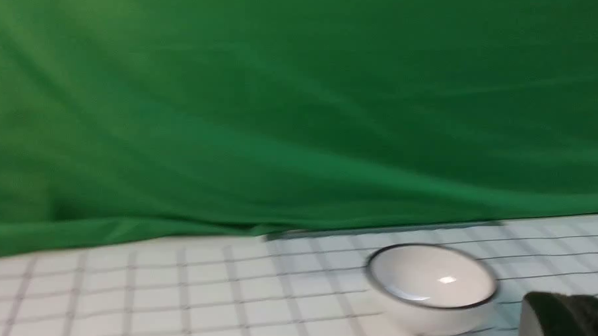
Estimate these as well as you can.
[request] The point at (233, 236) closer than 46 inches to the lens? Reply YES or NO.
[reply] YES
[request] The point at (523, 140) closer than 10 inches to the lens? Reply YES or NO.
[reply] NO
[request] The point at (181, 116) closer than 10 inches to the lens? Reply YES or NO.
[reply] NO
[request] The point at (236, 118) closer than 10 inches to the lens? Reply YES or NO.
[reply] NO
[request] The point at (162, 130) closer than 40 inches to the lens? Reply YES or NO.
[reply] YES
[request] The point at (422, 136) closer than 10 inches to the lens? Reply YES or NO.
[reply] NO
